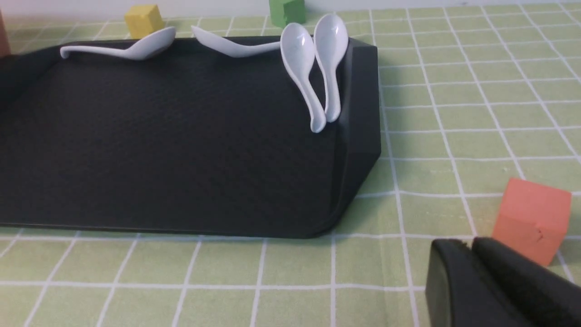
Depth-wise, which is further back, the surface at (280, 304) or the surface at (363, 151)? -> The surface at (363, 151)
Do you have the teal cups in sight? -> No
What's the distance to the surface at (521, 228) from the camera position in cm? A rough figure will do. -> 26 centimeters
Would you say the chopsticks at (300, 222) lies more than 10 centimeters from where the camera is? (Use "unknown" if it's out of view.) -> unknown
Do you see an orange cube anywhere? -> Yes
